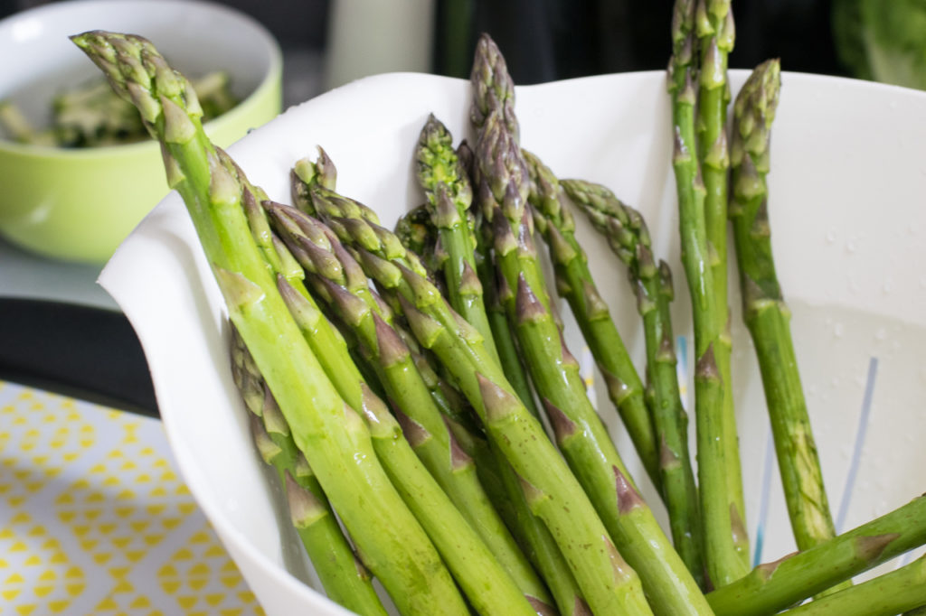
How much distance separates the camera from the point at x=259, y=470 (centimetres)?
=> ~32.8 cm.
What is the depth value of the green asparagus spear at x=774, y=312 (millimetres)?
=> ~409 mm.
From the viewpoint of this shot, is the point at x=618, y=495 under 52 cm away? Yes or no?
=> Yes.
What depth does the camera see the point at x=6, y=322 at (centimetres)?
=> ~42.5 cm.
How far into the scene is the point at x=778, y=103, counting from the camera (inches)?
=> ~16.0 in.
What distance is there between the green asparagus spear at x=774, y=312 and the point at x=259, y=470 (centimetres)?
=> ~17.1 cm.
